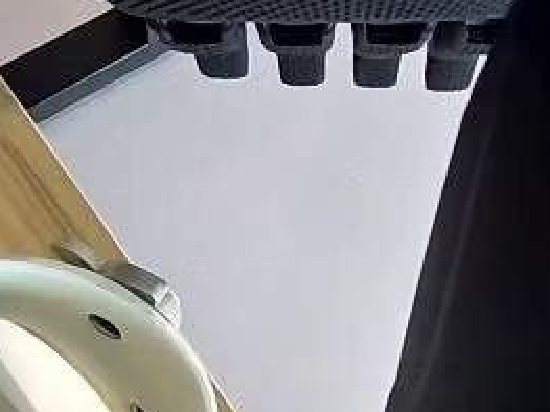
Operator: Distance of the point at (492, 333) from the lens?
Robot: Around 5.1 centimeters.
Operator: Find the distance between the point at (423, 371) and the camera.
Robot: Around 6.2 centimeters.
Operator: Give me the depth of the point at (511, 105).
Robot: Around 5.1 centimeters.
